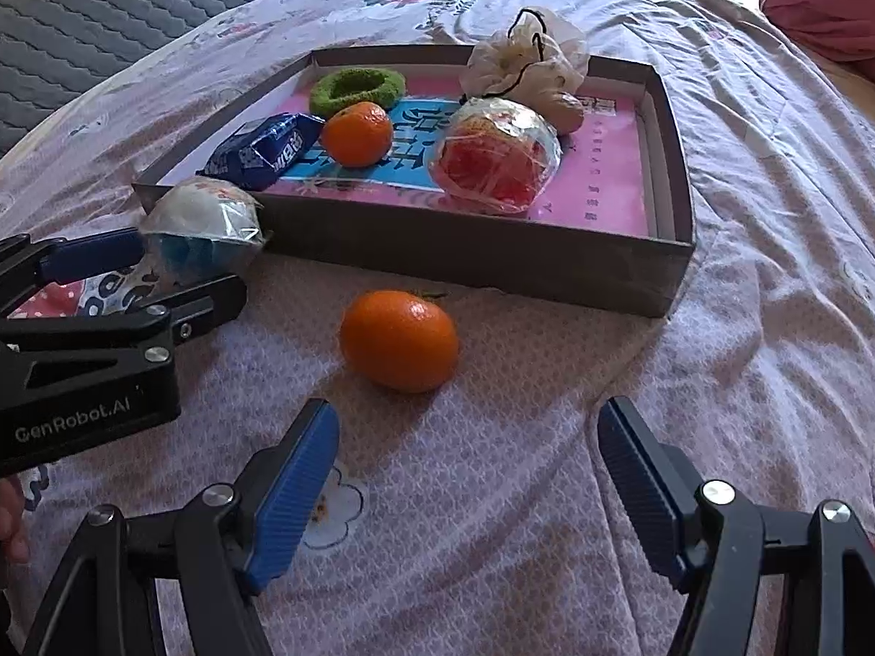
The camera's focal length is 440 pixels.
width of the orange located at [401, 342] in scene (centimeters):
3.9
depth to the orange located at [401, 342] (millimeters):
133
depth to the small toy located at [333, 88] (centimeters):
31.1
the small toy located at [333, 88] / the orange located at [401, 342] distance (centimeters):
26.4
